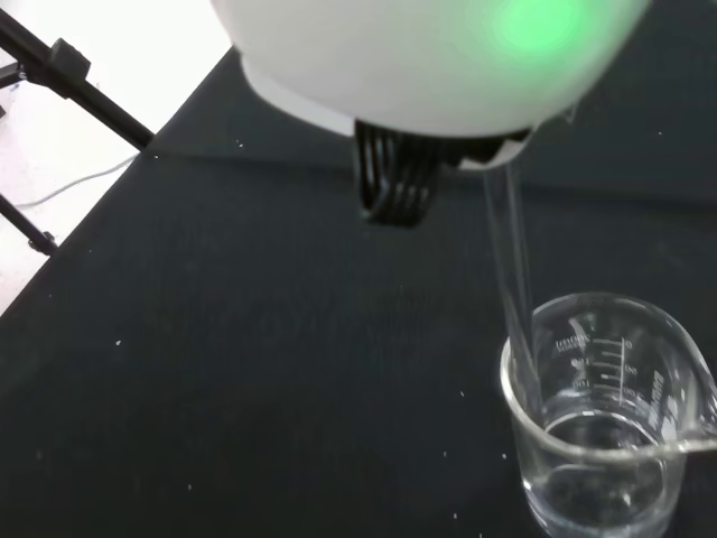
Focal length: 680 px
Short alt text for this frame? Gripper with clear rod in beaker
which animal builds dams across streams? The beaver
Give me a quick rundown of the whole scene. A white gripper body with a green glow and a black ribbed finger hangs over a dark tabletop. A clear, thin rod-like piece runs down from it into a clear graduated beaker at the lower right. Black tubular legs and a thin cable show against a pale floor at the upper left.
What's the depth to the surface at [2, 408] in cm? Number only. 42.3
Work out which of the surface at [34, 226] and the rod @ [513, 280] is closer to the camera. rod @ [513, 280]
Need the farther of the surface at [137, 389] and the surface at [306, 186] from the camera. surface at [306, 186]
What's the camera depth reading for the surface at [33, 122] in cm? Number only. 213.4
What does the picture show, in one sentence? A wrist-camera view of a white and black gripper with a clear, slender rod reaching into a transparent measuring beaker on a dark table.
